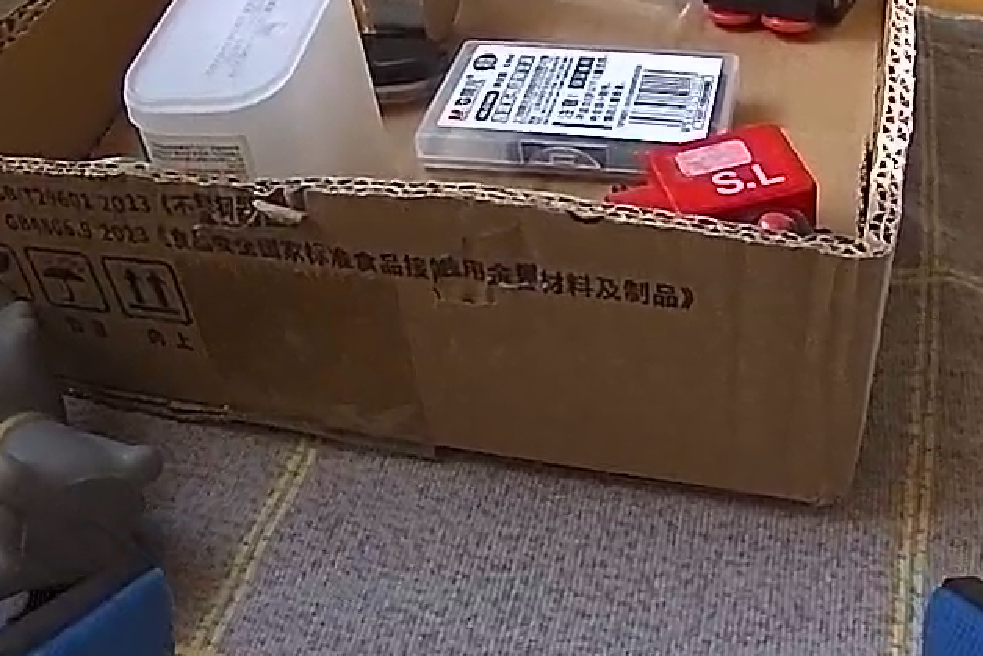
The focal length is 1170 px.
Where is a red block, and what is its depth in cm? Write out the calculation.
Position in the image: (731, 180)
Edges: (646, 162), (814, 179)
Span in the image = √((814 - 646)² + (179 - 162)²) = 169 px
True span ≈ 4.2 cm
Distance from the camera = focal length · true span / span in the image = 1170 · 4.2 / 169 = 29.1 cm
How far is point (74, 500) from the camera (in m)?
0.237
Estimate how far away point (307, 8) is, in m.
0.256
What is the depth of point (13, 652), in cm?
10.1
